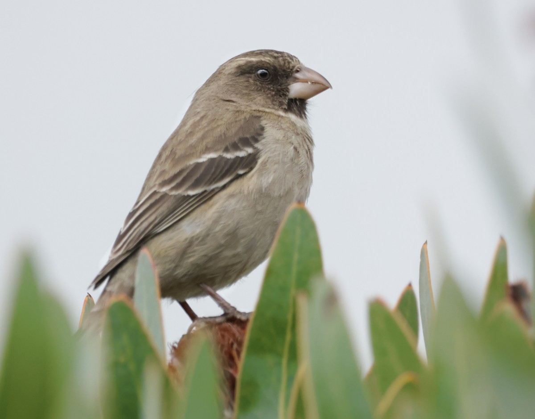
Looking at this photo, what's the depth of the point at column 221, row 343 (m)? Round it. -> In this image, the depth of the point at column 221, row 343 is roughly 0.20 m.
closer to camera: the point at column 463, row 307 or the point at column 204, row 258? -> Between the point at column 204, row 258 and the point at column 463, row 307, the nearer to the camera turns out to be the point at column 463, row 307.
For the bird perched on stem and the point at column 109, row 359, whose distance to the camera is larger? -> Checking the bird perched on stem against the point at column 109, row 359, the farther from the camera turns out to be the bird perched on stem.
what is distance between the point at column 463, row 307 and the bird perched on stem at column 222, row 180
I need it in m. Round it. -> Between the point at column 463, row 307 and the bird perched on stem at column 222, row 180, the distance is 0.17 m.
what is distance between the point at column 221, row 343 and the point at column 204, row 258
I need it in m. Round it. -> Taking depth into account, the point at column 221, row 343 and the point at column 204, row 258 are 0.11 m apart.
